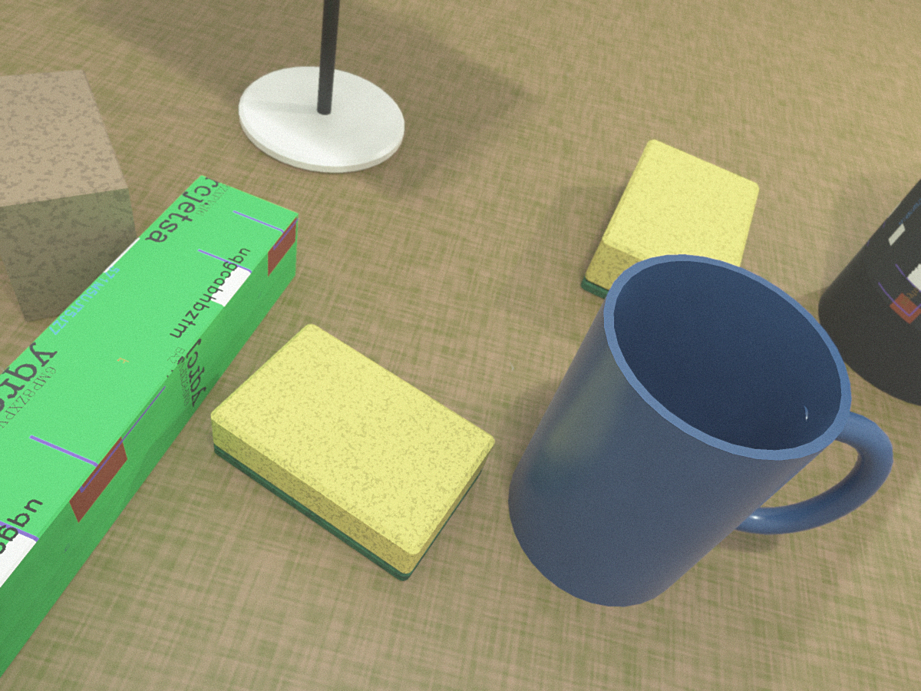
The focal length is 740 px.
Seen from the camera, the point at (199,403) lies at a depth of 11.2 inches.
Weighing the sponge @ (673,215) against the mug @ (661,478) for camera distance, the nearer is the mug.
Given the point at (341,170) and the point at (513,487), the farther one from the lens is the point at (341,170).
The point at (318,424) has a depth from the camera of 10.3 inches.
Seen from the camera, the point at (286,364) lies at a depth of 10.8 inches.
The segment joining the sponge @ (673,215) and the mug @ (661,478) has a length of 7.9 inches.
